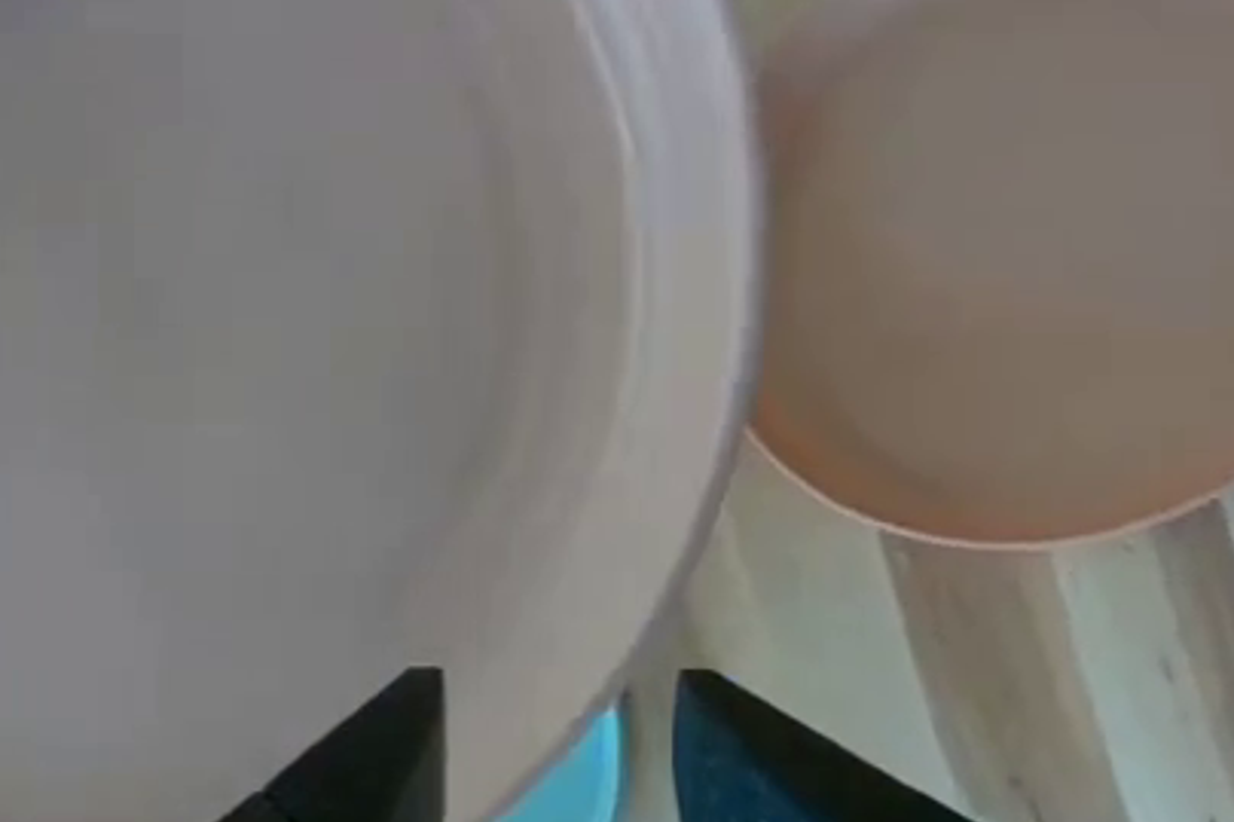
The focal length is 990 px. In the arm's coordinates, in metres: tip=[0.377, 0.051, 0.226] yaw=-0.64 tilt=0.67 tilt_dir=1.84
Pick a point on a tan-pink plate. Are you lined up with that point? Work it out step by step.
Tan-pink plate: pixel (1110, 172)
Spot straight below the gripper: (918, 629)
Offset right in the image ~ 0.056 m
Offset up in the image ~ 0.131 m
Image right, in the arm's axes = (cos(yaw), sin(yaw)) = (cos(-0.64), sin(-0.64)) = (0.802, -0.597)
Image up, in the arm's axes = (-sin(yaw), cos(yaw)) = (0.597, 0.802)
Move = offset right * image right + offset up * image up = 0.056 * (0.802, -0.597) + 0.131 * (0.597, 0.802) = (0.123, 0.072) m
Goal = tip + move = (0.377, 0.051) + (0.123, 0.072) = (0.500, 0.123) m
Distance to move = sqrt(0.123**2 + 0.072**2) = 0.143 m
Lined up (within 0.02 m)? 0.143 >= 0.02, so no
